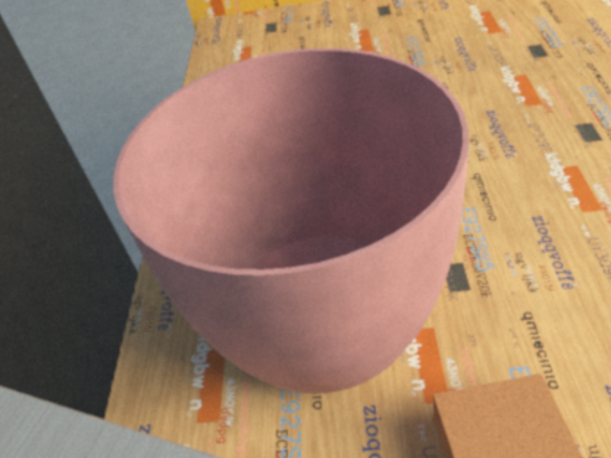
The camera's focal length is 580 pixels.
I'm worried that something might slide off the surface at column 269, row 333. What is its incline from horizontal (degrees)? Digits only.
86
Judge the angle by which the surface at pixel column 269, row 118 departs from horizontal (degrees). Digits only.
86
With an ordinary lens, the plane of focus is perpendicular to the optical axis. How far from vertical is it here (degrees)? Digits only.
45
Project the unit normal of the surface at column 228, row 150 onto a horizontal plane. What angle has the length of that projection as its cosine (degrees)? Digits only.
5
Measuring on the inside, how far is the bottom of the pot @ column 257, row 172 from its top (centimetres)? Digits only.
18.3
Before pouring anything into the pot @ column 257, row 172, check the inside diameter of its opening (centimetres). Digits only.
22.6
